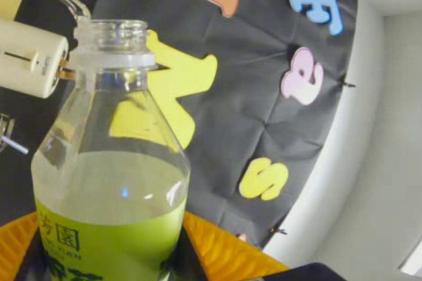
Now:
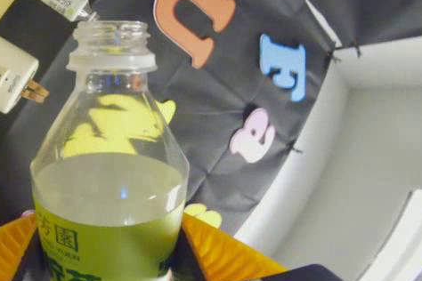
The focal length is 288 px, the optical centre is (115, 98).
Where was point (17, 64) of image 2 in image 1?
[44, 45]
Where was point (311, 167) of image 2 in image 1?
[366, 101]
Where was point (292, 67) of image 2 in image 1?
[322, 1]
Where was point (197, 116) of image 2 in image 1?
[241, 65]
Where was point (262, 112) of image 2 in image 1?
[305, 51]
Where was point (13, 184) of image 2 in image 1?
hidden
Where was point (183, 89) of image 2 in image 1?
[221, 40]
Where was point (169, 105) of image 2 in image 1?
[213, 61]
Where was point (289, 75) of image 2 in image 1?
[322, 9]
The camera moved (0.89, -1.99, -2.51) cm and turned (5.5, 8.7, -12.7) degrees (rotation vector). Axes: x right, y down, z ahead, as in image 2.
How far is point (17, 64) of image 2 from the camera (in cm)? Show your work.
In image 1: (44, 45)
Lens distortion: too large to triangulate
Estimated depth ≈ 45.2 cm
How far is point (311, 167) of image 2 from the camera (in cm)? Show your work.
In image 1: (366, 101)
Lens distortion: too large to triangulate
Estimated depth ≈ 129.9 cm
